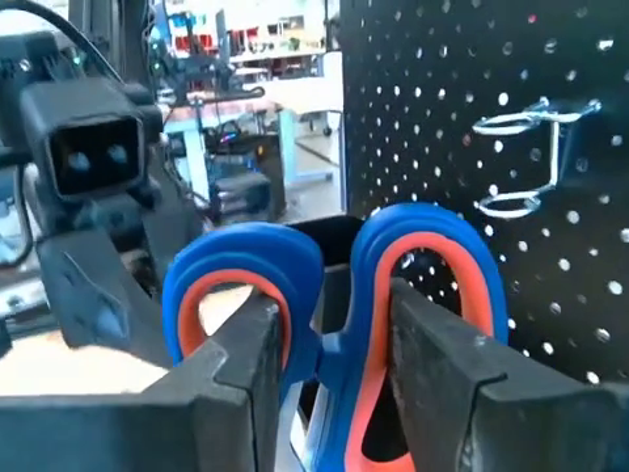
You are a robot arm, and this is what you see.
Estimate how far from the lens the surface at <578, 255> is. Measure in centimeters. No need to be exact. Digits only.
21
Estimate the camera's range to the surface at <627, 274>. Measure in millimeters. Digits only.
191
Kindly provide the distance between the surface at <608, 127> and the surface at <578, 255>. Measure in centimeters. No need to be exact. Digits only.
6
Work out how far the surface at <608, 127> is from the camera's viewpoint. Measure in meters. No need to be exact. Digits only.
0.19
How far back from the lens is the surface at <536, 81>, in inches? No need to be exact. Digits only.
8
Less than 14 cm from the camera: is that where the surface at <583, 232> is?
no
